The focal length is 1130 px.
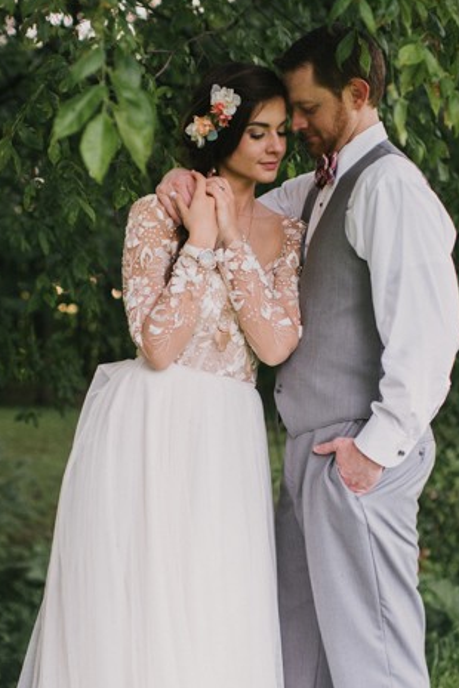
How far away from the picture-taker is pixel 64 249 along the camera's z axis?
4.66m

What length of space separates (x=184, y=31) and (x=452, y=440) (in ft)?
9.44

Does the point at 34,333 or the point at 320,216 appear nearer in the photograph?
the point at 320,216

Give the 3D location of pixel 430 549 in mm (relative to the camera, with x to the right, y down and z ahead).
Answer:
(1143, 1172, 6357)

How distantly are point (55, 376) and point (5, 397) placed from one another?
49.2 feet

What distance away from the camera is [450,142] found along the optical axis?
5821mm

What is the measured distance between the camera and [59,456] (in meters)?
14.3

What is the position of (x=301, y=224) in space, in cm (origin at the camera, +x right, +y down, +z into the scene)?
(21, -36, 336)

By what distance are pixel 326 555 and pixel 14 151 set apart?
1454 millimetres

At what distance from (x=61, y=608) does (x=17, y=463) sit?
8.81 meters

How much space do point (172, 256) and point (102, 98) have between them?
3.97ft

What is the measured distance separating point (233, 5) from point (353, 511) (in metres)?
2.15

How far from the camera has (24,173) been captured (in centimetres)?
398

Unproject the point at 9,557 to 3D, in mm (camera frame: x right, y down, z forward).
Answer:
(-1819, 1767, 9355)

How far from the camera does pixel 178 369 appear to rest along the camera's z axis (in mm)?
3110

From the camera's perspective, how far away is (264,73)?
127 inches

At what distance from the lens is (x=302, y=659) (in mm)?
3440

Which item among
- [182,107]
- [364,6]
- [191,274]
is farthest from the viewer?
[182,107]

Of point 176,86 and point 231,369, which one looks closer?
point 231,369

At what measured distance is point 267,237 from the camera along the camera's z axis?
129 inches

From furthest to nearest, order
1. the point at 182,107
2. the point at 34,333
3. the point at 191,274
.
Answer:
1. the point at 34,333
2. the point at 182,107
3. the point at 191,274

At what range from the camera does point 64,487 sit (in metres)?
3.14
